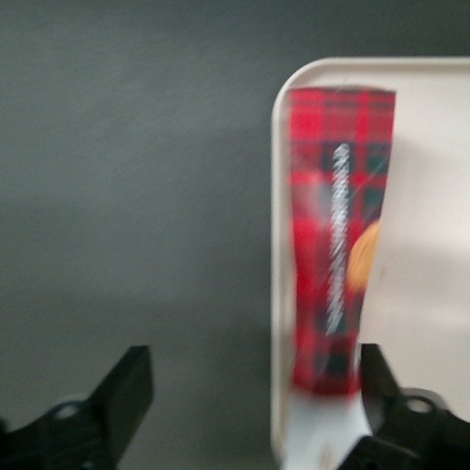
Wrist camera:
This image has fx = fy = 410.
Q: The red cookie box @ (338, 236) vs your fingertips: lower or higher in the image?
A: In the image, the red cookie box @ (338, 236) appears higher than the fingertips.
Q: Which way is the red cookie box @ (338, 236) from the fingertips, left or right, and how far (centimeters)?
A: Around 3.5cm right.
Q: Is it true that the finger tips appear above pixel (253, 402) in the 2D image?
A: Yes.
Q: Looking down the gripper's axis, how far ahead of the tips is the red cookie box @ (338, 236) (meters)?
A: 0.013m forward.
